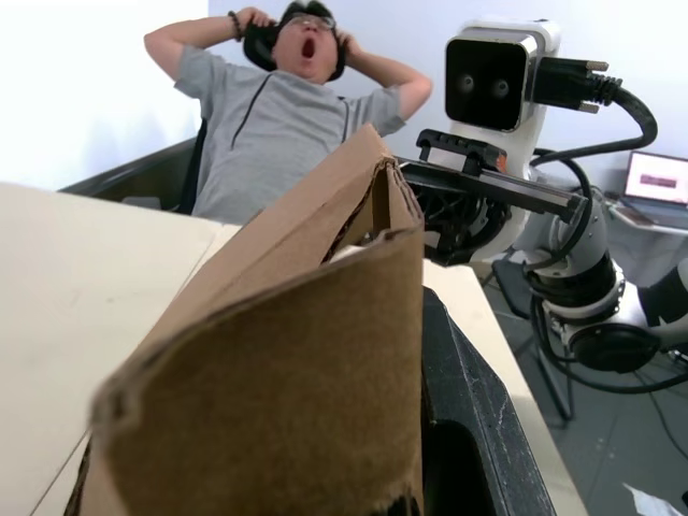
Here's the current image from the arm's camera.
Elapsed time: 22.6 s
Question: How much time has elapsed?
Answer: The elapsed time is 22.6 s.

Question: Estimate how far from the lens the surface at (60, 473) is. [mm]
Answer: 301

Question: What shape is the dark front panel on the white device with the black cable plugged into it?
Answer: A square with rounded corners

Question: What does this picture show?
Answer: A close view of a cardboard box at a workspace, with a person leaning back behind it and robotic equipment on the right.

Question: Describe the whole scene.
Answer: An open brown cardboard box fills the foreground, next to a pale tabletop. Behind it, a person leans back with their mouth wide open and both hands raised to their head. On the right are a white and black robot arm with cables and, farther back, an open laptop.

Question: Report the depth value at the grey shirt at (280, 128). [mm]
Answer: 978

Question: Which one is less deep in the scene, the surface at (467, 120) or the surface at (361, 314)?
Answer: surface at (361, 314)

